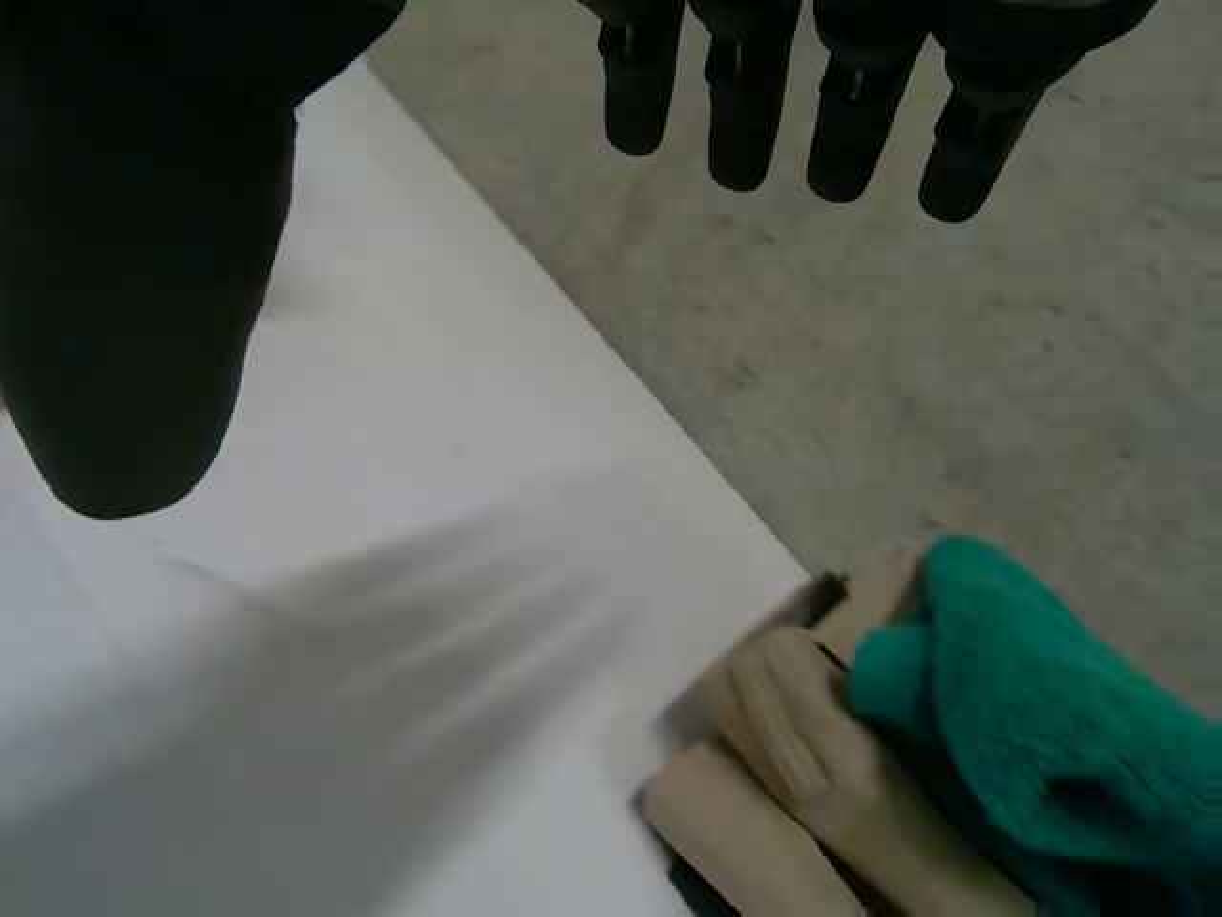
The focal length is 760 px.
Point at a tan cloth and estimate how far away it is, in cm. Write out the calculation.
Location: (774, 698)
Edges: (817, 836), (900, 769)
Apparent span = sqrt((900 - 817)^2 + (836 - 769)^2) = 107 px
Physical span ≈ 3.7 cm
Depth = focal length * physical span / apparent span = 760 * 3.7 / 107 = 26.3 cm
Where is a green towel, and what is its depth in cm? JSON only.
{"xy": [1083, 765], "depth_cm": 19.5}
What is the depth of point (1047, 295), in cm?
56.9
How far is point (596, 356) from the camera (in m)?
0.653
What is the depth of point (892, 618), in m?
0.346
